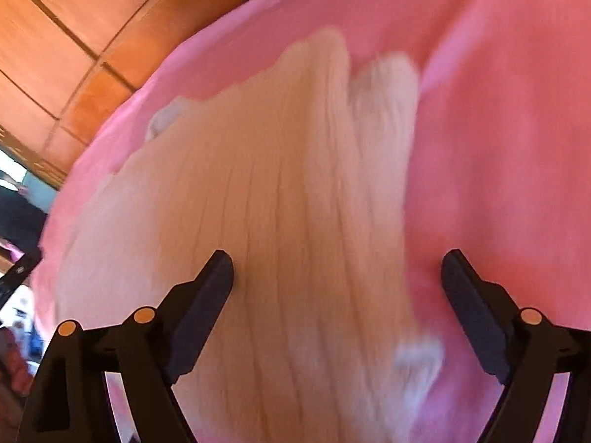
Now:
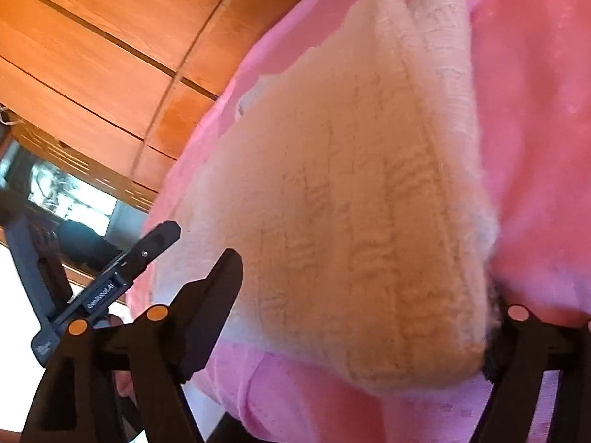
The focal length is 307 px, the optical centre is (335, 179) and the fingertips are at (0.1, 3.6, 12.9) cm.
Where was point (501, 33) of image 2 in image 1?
[447, 137]
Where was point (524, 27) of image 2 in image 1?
[475, 135]
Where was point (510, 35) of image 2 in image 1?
[458, 141]
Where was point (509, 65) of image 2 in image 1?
[449, 181]
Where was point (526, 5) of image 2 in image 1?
[483, 105]
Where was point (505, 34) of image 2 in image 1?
[452, 139]
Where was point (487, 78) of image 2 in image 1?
[421, 200]
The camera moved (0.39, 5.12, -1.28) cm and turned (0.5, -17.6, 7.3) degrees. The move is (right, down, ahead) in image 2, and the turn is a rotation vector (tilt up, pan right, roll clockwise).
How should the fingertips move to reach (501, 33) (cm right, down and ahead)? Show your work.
In image 1: (447, 137)
Lens distortion: too large to triangulate
Estimated depth ≈ 13.8 cm
Right of the camera ≈ 9.2 cm
Down from the camera ≈ -8.1 cm
From the fingertips = (right, down, depth) − fingertips = (9.2, -8.1, 13.8) − (0.1, 3.6, 12.9) = (9.1, -11.7, 0.9) cm
Between the fingers? no
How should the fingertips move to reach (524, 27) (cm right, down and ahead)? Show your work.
In image 1: (475, 135)
Lens distortion: too large to triangulate
Estimated depth ≈ 12.7 cm
Right of the camera ≈ 10.2 cm
Down from the camera ≈ -8.2 cm
From the fingertips = (right, down, depth) − fingertips = (10.2, -8.2, 12.7) − (0.1, 3.6, 12.9) = (10.1, -11.8, -0.2) cm
Between the fingers? no
